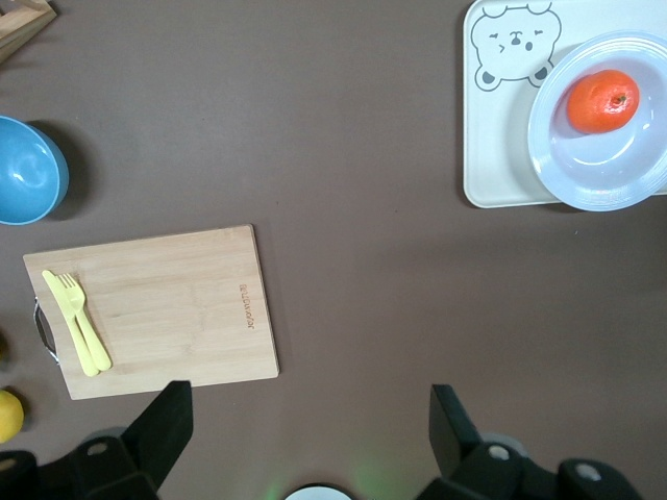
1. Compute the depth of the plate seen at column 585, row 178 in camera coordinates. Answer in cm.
56.1 centimetres
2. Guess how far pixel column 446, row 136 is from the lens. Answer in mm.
547 millimetres
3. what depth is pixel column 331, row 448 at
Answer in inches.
26.2 inches
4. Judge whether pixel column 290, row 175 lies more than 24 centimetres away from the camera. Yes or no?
yes
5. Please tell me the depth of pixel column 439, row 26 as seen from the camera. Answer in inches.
20.2 inches
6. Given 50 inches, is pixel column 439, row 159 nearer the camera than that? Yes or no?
yes
